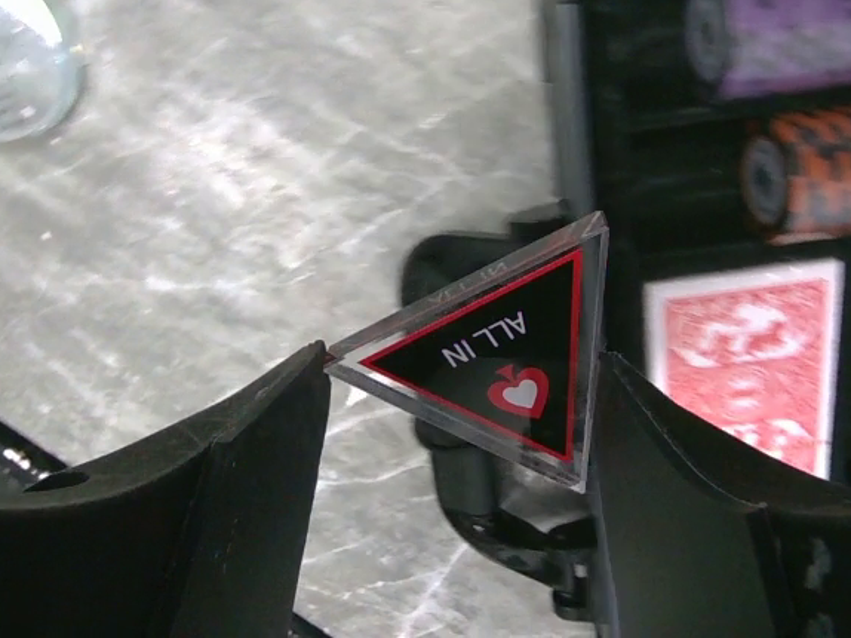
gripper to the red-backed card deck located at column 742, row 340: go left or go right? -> right
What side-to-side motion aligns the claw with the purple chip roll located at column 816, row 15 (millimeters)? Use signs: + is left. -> -91
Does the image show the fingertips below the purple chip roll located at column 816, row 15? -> yes
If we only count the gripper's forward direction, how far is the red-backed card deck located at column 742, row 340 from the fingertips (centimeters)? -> 4.3
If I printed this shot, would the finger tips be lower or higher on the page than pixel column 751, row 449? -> higher
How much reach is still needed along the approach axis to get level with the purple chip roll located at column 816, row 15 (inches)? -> 3.0
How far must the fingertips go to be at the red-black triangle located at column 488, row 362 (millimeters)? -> 10
